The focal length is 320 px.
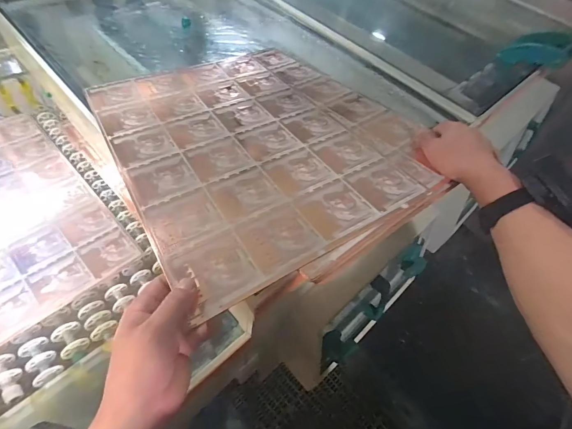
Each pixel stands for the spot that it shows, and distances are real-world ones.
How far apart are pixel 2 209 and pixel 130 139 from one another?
0.332 meters

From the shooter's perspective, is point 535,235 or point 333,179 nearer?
point 535,235

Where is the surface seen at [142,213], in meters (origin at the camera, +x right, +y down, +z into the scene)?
(-0.180, -0.002, 0.403)

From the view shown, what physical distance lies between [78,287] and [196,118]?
350 millimetres

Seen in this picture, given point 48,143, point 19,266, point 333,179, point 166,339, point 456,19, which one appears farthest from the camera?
point 456,19

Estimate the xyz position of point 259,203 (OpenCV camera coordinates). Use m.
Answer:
(-0.034, -0.015, 0.417)

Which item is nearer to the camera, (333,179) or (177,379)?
(177,379)

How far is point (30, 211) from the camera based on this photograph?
0.614 meters

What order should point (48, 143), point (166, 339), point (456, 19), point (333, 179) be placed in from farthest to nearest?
point (456, 19) → point (48, 143) → point (333, 179) → point (166, 339)

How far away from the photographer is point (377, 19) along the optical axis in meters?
1.304

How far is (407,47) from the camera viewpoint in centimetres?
123.4

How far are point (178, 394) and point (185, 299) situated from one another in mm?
85

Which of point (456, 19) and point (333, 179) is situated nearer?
point (333, 179)

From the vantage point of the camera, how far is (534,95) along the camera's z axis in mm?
998

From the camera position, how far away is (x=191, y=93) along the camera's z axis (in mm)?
582

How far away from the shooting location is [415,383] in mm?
1288

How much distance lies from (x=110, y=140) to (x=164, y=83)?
0.578 feet

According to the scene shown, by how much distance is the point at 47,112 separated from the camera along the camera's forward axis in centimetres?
78.1

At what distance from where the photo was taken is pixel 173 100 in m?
0.566

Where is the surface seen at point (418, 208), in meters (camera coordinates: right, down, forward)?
(0.178, -0.008, 0.432)

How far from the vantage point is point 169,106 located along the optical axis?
21.72 inches

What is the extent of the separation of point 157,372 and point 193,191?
224mm

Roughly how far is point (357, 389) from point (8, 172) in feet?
4.390
